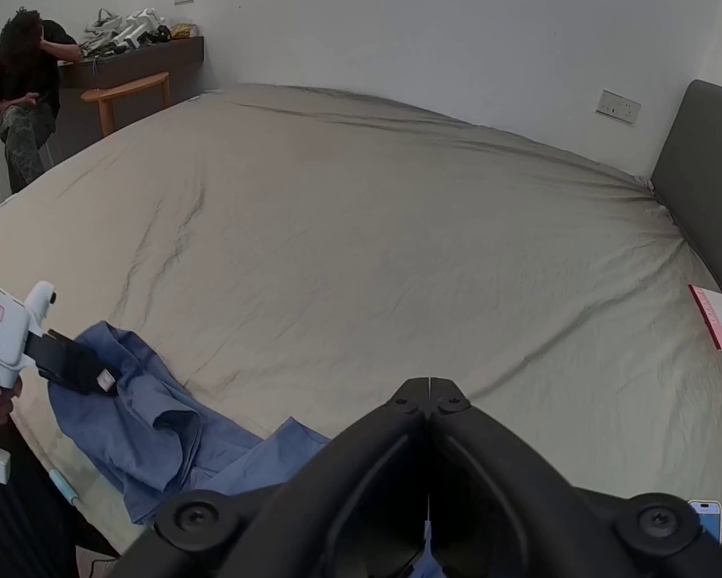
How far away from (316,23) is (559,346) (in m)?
1.462

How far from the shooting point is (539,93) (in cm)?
98.0

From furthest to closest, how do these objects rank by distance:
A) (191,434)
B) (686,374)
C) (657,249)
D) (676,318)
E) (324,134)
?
(324,134) → (657,249) → (676,318) → (686,374) → (191,434)

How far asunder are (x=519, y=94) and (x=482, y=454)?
133.8cm

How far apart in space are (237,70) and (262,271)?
1428mm

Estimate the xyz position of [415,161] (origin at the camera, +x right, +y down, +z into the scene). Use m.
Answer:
(0.141, -0.341, 0.847)

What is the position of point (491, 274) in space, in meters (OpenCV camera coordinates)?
(0.224, -0.022, 0.549)

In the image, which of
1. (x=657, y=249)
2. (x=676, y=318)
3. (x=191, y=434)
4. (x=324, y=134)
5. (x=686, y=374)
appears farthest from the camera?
(x=324, y=134)

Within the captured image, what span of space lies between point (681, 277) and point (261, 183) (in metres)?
1.037

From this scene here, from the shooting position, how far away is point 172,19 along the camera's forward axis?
130.3 cm

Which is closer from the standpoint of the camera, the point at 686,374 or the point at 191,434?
the point at 191,434

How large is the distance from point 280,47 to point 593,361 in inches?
63.95

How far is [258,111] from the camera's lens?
1078 mm

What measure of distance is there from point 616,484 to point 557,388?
0.522ft

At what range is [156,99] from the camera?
1235 mm

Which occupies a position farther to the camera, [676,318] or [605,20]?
[605,20]

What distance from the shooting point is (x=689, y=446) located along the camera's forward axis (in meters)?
0.293

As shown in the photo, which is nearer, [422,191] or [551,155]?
[422,191]

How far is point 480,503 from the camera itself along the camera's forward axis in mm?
65

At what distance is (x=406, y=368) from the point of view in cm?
42.2

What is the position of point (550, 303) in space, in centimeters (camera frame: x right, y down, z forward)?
(31.5, 3.2, 50.3)

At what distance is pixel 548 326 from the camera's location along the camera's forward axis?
0.467 metres

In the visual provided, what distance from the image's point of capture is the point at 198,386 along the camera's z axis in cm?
38.5
